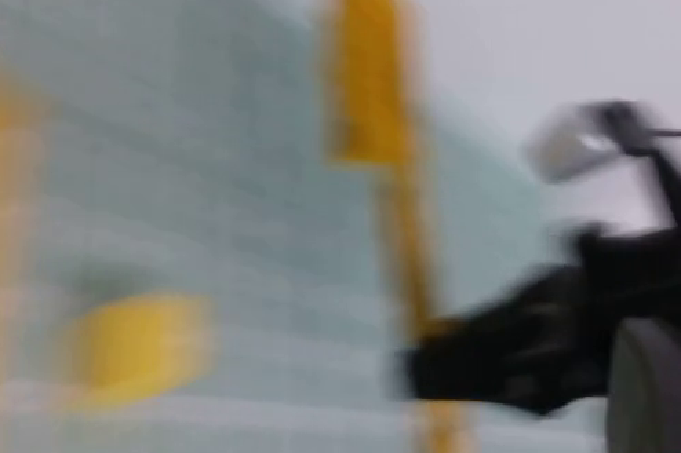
To fit around the cube, the fingers should spread 5.6 cm.
